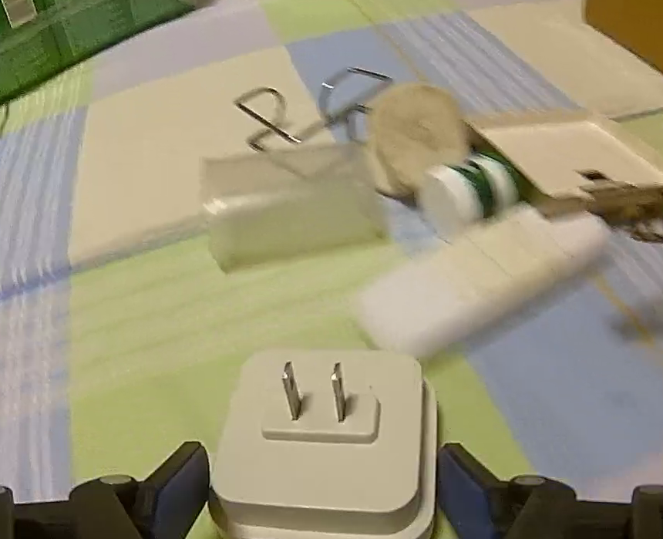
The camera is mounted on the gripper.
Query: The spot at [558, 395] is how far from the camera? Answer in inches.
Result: Maybe 7.4in.
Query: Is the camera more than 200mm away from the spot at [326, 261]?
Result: yep
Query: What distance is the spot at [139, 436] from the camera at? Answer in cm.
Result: Maybe 19.3cm.
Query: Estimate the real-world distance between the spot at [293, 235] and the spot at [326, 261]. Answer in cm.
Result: Somewhere around 1.8cm.
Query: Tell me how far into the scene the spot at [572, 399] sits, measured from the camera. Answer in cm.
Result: About 18.5cm from the camera.
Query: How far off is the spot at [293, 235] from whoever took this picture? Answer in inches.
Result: Maybe 9.7in.
